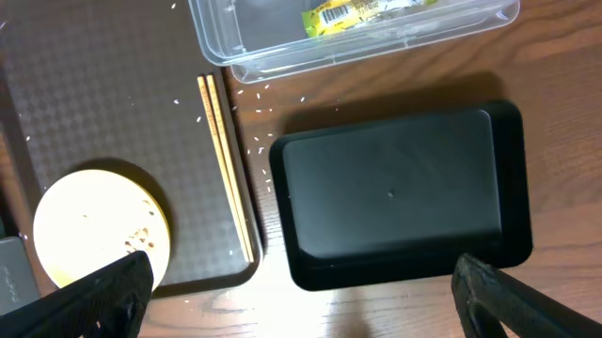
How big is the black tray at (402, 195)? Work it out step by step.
Actual size: about 27.6 cm
Edge pixels: (281, 219), (526, 180)
Size in pixels = sqrt((526 - 281)^2 + (219 - 180)^2) = 248 px
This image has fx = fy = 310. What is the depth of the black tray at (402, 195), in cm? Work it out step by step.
Distance = focal length * actual size / size in pixels = 310 * 27.6 / 248 = 34.5 cm
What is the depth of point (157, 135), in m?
0.39
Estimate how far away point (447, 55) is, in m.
0.35
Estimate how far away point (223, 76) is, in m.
0.37
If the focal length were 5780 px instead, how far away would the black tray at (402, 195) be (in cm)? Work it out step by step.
Distance = focal length * actual size / size in pixels = 5780 * 27.6 / 248 = 643.3 cm
